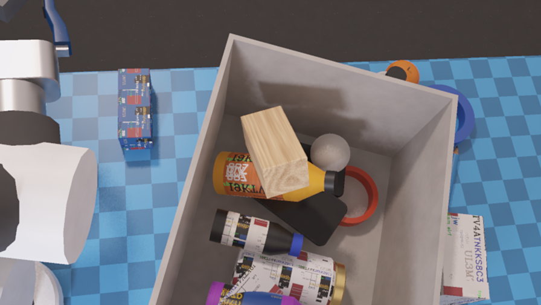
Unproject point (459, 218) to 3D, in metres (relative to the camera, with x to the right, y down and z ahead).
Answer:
(0.241, 0.084, 0.665)

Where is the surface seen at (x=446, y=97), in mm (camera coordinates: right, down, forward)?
(224, -69, 663)

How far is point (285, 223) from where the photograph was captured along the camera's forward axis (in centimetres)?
79.7

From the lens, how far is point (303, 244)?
78.9 centimetres

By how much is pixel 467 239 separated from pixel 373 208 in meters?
0.172

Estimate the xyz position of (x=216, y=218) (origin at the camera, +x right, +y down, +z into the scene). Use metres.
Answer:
(-0.069, 0.085, 0.669)

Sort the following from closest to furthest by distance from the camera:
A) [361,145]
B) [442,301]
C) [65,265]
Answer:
1. [442,301]
2. [65,265]
3. [361,145]

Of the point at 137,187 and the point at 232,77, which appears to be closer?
the point at 232,77

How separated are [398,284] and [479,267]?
104mm

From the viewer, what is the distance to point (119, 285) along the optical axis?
0.734 meters

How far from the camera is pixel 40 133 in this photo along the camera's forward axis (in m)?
0.485

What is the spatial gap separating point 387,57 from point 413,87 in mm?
1334

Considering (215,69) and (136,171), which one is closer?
(136,171)

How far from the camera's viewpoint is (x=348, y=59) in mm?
1915

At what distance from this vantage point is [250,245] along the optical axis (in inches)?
26.43

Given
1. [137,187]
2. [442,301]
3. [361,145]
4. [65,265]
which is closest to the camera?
[442,301]

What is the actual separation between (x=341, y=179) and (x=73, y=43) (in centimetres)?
132.0

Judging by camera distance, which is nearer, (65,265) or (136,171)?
(65,265)

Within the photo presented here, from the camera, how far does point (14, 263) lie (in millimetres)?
539

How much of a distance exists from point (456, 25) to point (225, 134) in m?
1.519

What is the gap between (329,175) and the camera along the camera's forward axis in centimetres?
67.9

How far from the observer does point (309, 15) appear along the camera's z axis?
6.429 ft

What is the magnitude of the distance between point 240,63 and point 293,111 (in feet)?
0.435
